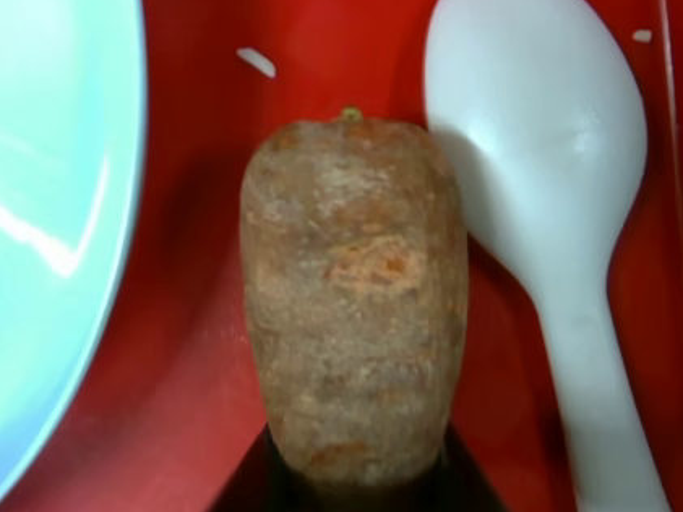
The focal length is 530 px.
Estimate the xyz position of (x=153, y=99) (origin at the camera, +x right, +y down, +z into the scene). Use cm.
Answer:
(-3.3, -2.7, 9.3)

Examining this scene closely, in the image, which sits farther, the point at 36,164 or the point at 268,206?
the point at 36,164

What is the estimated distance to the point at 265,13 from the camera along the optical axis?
91 millimetres

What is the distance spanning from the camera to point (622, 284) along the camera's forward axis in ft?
0.304

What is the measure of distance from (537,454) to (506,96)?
6.6 centimetres

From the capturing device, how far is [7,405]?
9.8cm

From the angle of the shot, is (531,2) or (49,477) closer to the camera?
(531,2)

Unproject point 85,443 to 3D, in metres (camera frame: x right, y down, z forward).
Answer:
(-0.049, 0.036, 0.102)

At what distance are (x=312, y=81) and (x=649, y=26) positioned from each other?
0.190 ft

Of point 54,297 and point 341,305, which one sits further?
point 54,297

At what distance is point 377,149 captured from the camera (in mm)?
65

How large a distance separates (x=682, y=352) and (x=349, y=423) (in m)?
0.068

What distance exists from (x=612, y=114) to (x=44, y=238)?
0.320 ft

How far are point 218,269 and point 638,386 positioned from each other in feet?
0.264

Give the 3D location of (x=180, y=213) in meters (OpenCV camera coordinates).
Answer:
(-0.029, -0.008, 0.096)

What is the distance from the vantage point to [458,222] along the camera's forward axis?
0.069m

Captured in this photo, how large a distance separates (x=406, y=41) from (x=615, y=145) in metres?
0.038

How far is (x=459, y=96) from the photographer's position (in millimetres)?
78

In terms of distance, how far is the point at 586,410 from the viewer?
0.091 meters

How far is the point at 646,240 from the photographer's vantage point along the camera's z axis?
9.2 cm

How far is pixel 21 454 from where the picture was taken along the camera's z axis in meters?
0.082
